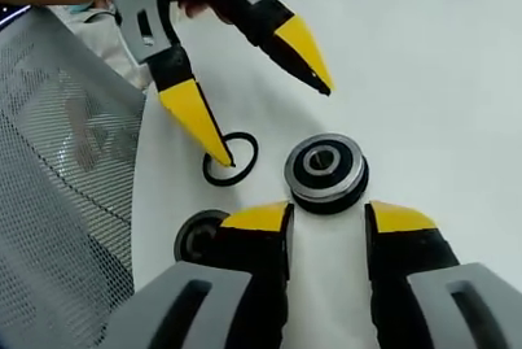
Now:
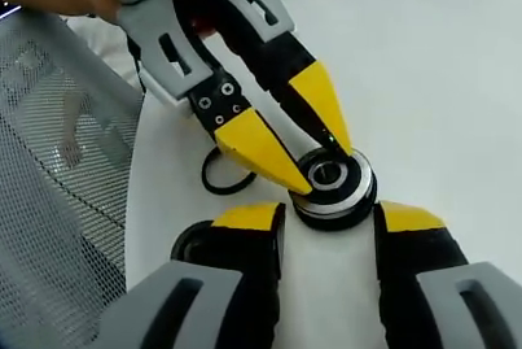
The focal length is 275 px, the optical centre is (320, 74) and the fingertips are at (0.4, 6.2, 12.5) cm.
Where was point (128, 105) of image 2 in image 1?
[131, 105]
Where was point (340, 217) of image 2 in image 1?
[332, 200]
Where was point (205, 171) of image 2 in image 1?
[206, 164]
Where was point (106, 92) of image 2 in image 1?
[109, 93]
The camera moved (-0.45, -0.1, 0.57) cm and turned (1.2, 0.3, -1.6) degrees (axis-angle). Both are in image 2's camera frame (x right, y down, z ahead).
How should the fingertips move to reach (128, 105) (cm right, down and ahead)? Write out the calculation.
Match in image 1: (131, 105)
Lens distortion: too large to triangulate
Depth by eye ≈ 25.7 cm
Right of the camera ≈ -21.8 cm
Down from the camera ≈ 3.5 cm
Offset = (right, down, depth) − fingertips = (-21.8, 3.5, 25.7) − (0.4, 6.2, 12.5) = (-22.2, -2.7, 13.2) cm
Would the fingertips close on that exact spot? no
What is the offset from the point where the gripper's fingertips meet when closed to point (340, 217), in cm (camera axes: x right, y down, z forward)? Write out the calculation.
Match in image 1: (332, 200)
Lens distortion: too large to triangulate
Depth by eye ≈ 11.2 cm
Right of the camera ≈ 0.9 cm
Down from the camera ≈ 6.4 cm
Offset = (right, down, depth) − fingertips = (0.9, 6.4, 11.2) − (0.4, 6.2, 12.5) = (0.5, 0.2, -1.3) cm
Would the fingertips close on that exact spot? yes
